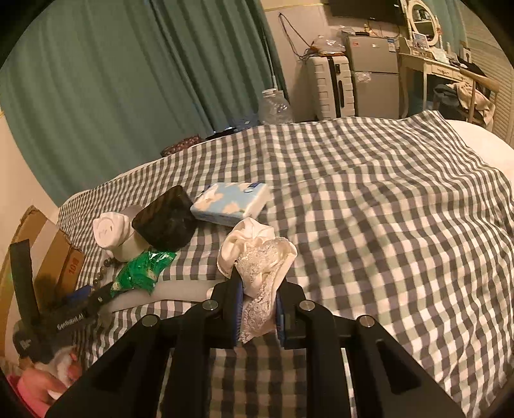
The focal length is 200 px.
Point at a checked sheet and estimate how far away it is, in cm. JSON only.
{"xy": [385, 209], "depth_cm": 14.9}
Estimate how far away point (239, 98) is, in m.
1.639
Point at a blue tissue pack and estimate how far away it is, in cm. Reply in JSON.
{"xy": [231, 203], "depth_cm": 18.8}
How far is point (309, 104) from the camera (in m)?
1.547
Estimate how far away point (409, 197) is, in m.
0.143
